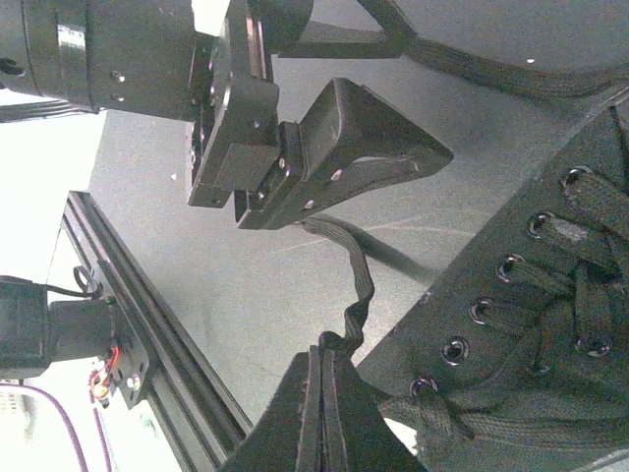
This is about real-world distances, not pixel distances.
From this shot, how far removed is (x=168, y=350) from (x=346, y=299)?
0.699 ft

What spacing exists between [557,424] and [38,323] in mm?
412

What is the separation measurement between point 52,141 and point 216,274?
45.8 centimetres

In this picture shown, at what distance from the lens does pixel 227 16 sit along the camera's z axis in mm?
100

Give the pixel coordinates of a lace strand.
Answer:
(364, 286)

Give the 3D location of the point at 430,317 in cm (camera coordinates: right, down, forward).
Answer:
(4.2, 2.8, 13.5)

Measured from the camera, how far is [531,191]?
131mm

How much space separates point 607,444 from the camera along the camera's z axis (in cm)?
10.6

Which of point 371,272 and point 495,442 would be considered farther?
point 371,272

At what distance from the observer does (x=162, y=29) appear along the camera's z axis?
108mm

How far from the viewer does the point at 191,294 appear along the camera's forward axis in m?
0.34

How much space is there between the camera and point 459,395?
0.12 meters

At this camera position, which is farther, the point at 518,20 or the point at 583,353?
the point at 518,20

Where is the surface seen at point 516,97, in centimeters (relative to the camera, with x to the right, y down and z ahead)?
(9.3, -6.3, 17.2)

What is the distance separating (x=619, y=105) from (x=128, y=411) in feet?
1.52

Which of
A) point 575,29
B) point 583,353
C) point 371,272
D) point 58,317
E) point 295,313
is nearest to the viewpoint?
point 583,353

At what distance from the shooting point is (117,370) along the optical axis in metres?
0.41

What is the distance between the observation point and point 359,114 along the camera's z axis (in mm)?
104
